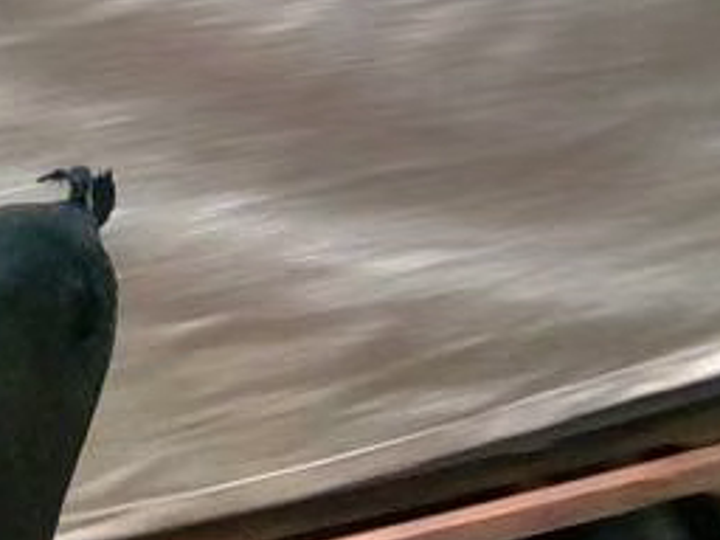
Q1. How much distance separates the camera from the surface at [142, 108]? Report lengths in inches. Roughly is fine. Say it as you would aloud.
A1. thirteen inches

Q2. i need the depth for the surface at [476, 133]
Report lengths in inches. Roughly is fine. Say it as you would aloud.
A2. fourteen inches

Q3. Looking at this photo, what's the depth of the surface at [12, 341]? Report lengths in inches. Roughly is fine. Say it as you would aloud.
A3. three inches

